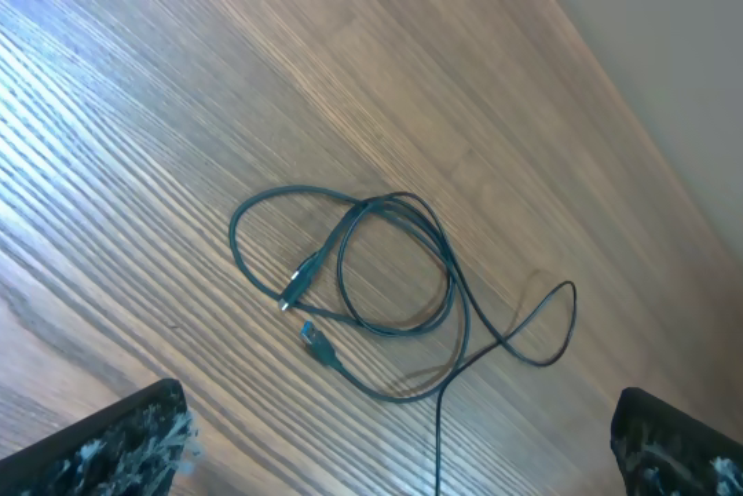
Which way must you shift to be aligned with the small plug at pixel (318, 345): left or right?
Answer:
left
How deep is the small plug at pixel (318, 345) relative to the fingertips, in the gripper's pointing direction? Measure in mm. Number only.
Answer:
202
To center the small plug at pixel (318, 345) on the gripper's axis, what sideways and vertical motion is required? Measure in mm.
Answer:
67 to the left / 143 down
